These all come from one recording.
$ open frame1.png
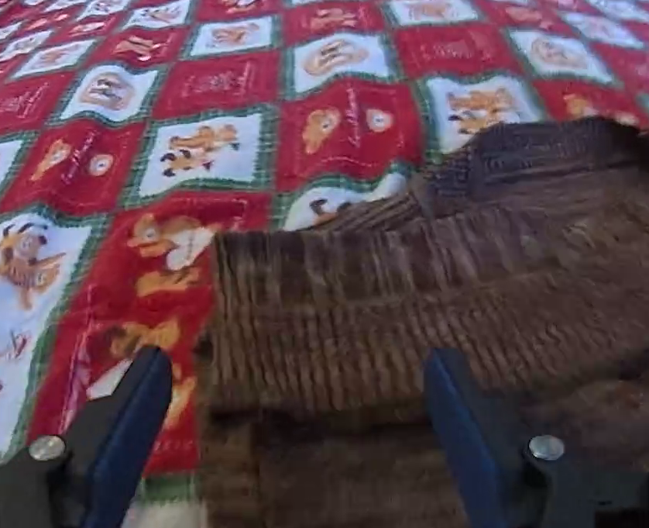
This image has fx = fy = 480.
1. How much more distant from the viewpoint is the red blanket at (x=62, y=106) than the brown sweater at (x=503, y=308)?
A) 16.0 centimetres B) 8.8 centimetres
A
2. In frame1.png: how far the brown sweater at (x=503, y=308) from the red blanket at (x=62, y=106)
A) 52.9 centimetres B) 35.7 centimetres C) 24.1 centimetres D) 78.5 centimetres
B
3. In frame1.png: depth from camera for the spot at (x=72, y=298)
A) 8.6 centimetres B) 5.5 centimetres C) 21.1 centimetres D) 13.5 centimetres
C
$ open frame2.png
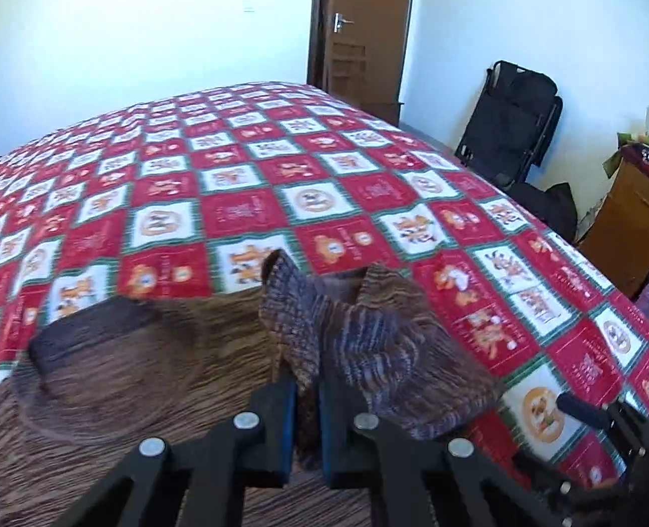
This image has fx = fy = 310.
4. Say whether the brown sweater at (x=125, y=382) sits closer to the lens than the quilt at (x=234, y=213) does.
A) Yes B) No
A
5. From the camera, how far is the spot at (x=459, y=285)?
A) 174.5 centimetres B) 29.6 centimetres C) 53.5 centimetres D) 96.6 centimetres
B
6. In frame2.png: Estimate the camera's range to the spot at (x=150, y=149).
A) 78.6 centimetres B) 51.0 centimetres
B
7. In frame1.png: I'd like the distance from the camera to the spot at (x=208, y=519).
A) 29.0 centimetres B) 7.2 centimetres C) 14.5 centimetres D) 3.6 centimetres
C
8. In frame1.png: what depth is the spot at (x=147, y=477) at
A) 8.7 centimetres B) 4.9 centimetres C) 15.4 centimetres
C
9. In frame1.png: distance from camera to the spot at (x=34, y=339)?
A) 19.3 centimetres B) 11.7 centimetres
A
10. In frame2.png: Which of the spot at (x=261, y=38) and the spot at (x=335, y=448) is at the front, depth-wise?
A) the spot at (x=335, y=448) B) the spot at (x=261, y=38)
A
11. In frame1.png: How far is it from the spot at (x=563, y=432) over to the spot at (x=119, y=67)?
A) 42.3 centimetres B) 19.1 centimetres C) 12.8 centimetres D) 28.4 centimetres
A
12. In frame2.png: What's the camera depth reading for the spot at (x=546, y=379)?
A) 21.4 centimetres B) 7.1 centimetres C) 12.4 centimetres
A
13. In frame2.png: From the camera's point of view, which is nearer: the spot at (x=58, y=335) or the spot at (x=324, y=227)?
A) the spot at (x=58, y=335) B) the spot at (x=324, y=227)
A
